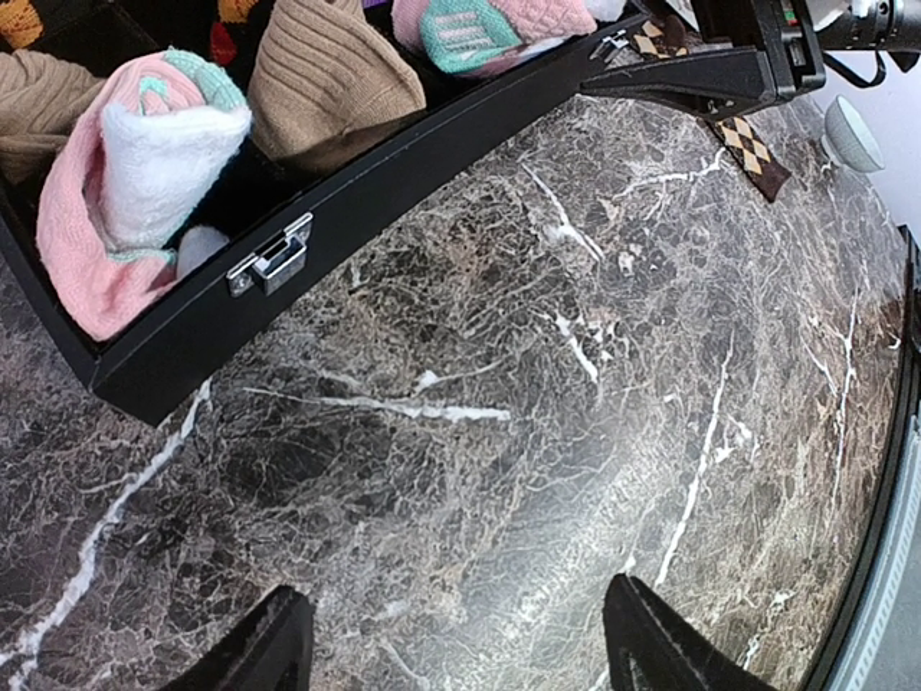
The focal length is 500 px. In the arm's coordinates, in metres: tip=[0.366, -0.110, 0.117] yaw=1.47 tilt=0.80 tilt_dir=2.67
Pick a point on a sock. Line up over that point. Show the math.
Sock: at (331, 79)
Going straight down, the gripper lands at: (369, 559)
Gap right in the image: about -0.034 m
Gap up in the image: about 0.169 m
Image right, in the arm's axes = (cos(yaw), sin(yaw)) = (cos(1.47), sin(1.47)) = (0.101, 0.995)
Image up, in the arm's axes = (-sin(yaw), cos(yaw)) = (-0.995, 0.101)
Move = gap right * image right + gap up * image up = -0.034 * (0.101, 0.995) + 0.169 * (-0.995, 0.101) = (-0.172, -0.017) m
Target = tip + move = (0.366, -0.110) + (-0.172, -0.017) = (0.194, -0.127) m
Distance to move = sqrt((-0.172)^2 + (-0.017)^2) = 0.173 m
Lined up before moving (within 0.02 m)? 0.173 >= 0.02, so no
